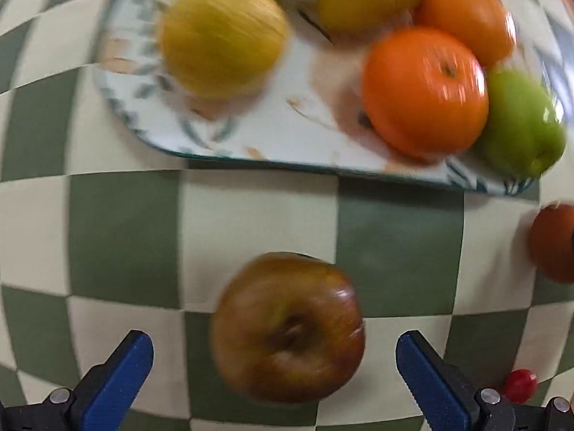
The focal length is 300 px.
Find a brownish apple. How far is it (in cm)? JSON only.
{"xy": [288, 326], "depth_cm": 10.0}
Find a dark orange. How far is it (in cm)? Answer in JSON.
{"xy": [425, 101], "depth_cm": 9.2}
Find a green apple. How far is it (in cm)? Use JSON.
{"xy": [519, 142], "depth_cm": 9.3}
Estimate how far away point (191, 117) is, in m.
0.13
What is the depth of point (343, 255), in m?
0.15
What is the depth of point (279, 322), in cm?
10.0
